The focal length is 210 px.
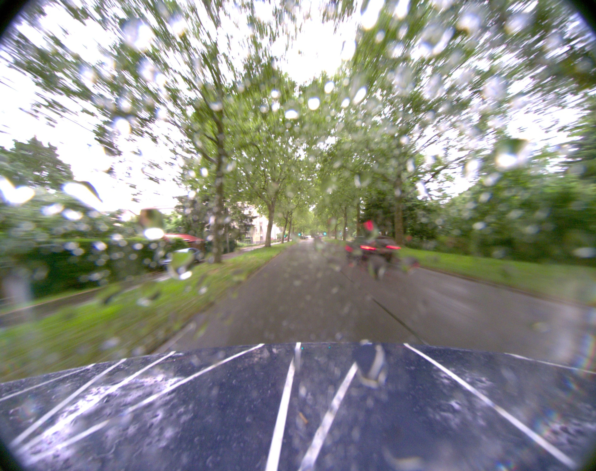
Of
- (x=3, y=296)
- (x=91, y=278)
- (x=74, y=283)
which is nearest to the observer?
(x=3, y=296)

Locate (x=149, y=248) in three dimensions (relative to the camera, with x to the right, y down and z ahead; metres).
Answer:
(-10.60, 0.73, 14.84)

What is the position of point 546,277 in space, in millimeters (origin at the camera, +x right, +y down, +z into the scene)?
(7446, 1205, 6306)

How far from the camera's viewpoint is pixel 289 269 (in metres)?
10.5

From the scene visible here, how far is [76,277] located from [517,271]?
18.6 metres

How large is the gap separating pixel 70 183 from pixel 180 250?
21990 millimetres

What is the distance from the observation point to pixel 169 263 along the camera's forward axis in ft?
49.8

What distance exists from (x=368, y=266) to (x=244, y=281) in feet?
17.4

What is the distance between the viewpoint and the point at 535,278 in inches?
247

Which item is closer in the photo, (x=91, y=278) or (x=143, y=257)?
(x=91, y=278)

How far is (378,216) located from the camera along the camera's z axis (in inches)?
1374

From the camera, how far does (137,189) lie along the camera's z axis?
37.0 ft

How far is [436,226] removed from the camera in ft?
79.2

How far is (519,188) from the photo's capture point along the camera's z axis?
20559 millimetres

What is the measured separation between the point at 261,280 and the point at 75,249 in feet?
31.4

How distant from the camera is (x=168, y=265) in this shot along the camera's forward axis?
15.2 meters

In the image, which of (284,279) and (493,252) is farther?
(493,252)

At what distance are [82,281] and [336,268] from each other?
12.6 metres

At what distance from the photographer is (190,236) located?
28.4 metres

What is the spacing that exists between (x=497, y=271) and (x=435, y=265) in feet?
7.25

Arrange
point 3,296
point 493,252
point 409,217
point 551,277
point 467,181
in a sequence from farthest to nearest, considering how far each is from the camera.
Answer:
point 409,217
point 467,181
point 493,252
point 3,296
point 551,277

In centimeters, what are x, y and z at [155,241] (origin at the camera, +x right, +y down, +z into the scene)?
(-1059, 27, 1543)

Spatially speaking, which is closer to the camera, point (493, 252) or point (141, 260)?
point (141, 260)
